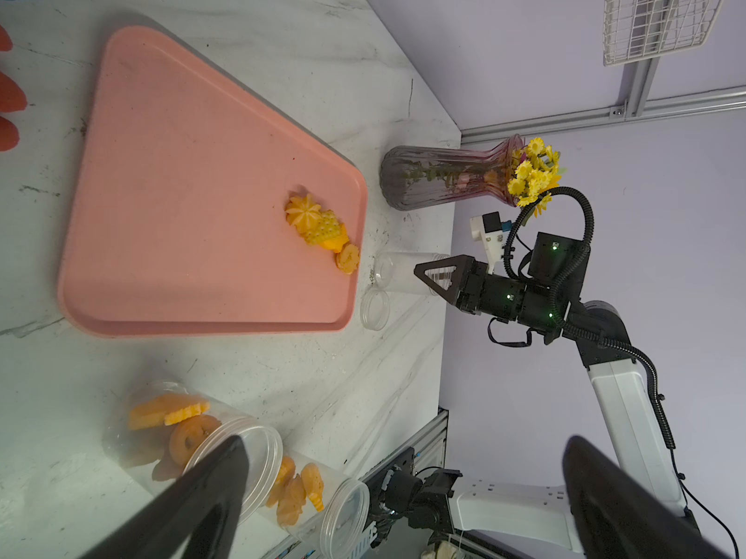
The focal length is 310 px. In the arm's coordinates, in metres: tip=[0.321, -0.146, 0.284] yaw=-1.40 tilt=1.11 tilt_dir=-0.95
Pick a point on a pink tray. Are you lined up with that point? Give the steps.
Pink tray: at (185, 257)
Where the gripper would land if lowered vertically: (82, 338)
Offset right in the picture: about 0.067 m
Offset up in the picture: about 0.053 m
Picture right, in the arm's axes = (cos(yaw), sin(yaw)) = (cos(-1.40), sin(-1.40)) = (0.170, -0.985)
Picture up, in the arm's axes = (-sin(yaw), cos(yaw)) = (0.985, 0.170)
Move = offset right * picture right + offset up * picture up = 0.067 * (0.170, -0.985) + 0.053 * (0.985, 0.170) = (0.064, -0.057) m
Goal = tip + move = (0.321, -0.146) + (0.064, -0.057) = (0.385, -0.203) m
Distance to move = sqrt(0.064^2 + (-0.057)^2) = 0.086 m
Lined up (within 0.02 m)? 0.086 >= 0.02, so no
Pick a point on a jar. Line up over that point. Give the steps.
Jar: at (157, 451)
Where the gripper would land if lowered vertically: (82, 338)
Offset right in the picture: about 0.018 m
Offset up in the picture: about -0.071 m
Picture right, in the arm's axes = (cos(yaw), sin(yaw)) = (cos(-1.40), sin(-1.40)) = (0.170, -0.985)
Picture up, in the arm's axes = (-sin(yaw), cos(yaw)) = (0.985, 0.170)
Move = offset right * picture right + offset up * picture up = 0.018 * (0.170, -0.985) + (-0.071) * (0.985, 0.170) = (-0.067, -0.030) m
Goal = tip + move = (0.321, -0.146) + (-0.067, -0.030) = (0.254, -0.176) m
Distance to move = sqrt((-0.067)^2 + (-0.030)^2) = 0.073 m
Lined up before the move (within 0.02 m)? 0.073 >= 0.02, so no
